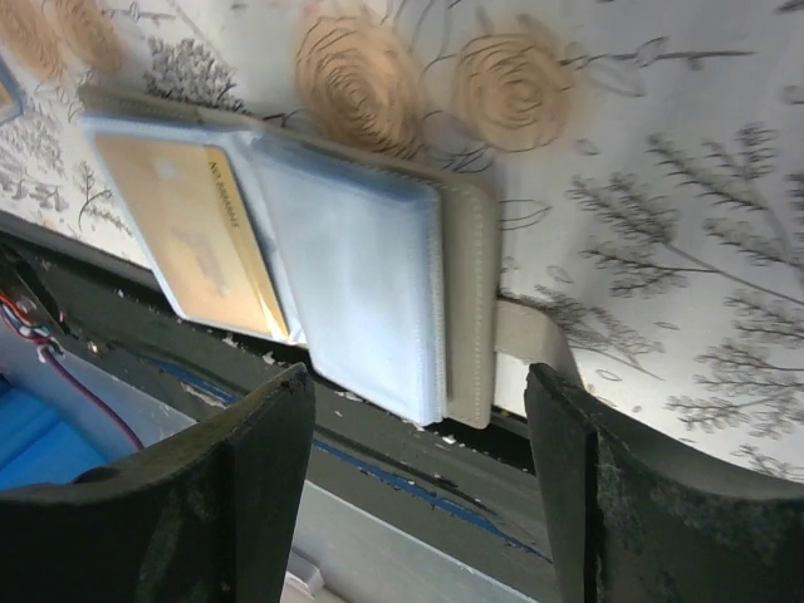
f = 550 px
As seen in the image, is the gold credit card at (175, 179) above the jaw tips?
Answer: yep
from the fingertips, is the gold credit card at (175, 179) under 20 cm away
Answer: yep
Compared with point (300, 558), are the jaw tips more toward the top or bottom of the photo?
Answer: top
